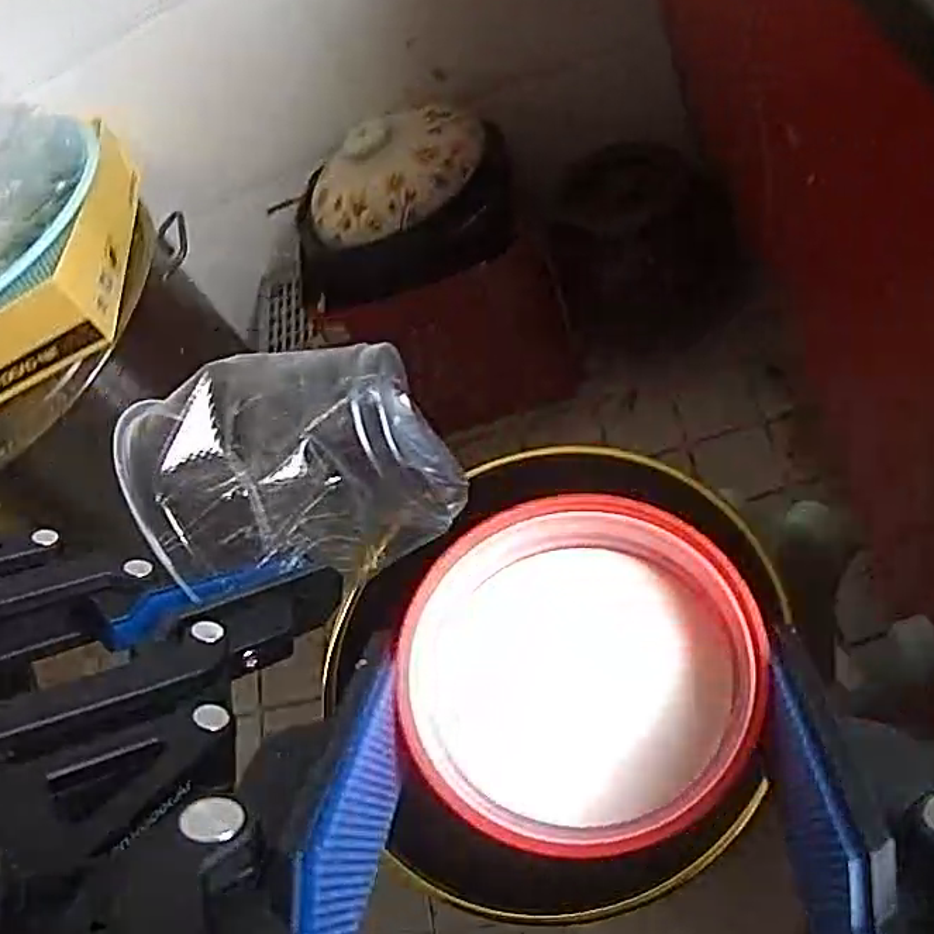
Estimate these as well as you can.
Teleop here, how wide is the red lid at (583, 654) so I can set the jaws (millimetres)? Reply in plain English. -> The red lid at (583, 654) is approximately 50 mm in width.
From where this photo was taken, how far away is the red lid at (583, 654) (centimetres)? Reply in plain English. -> Along the camera's viewing axis, the red lid at (583, 654) is 12.2 cm out.
